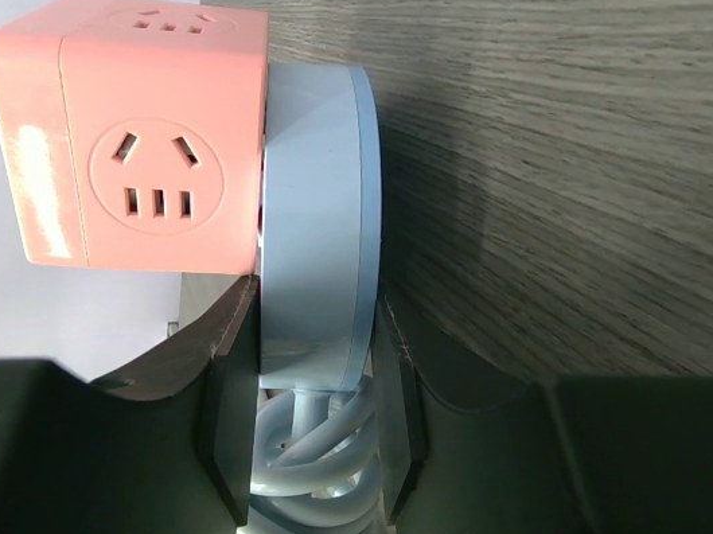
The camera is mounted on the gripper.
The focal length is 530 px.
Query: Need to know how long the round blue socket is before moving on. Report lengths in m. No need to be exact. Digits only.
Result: 0.09
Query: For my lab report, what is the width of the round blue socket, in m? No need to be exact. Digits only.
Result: 0.03
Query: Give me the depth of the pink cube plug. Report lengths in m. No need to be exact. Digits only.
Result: 0.11
